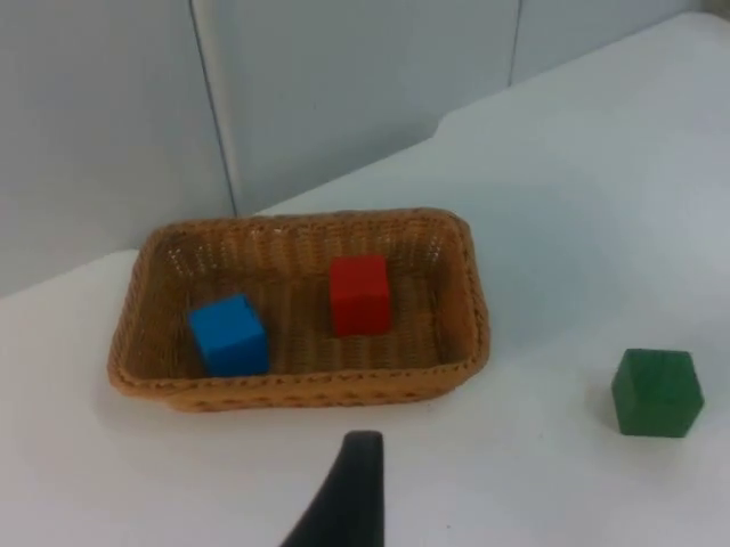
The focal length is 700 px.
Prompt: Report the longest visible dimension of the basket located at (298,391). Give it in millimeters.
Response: 293 mm

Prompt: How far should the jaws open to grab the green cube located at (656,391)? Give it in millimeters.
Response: 68 mm

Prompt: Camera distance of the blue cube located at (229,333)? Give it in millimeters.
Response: 551 mm

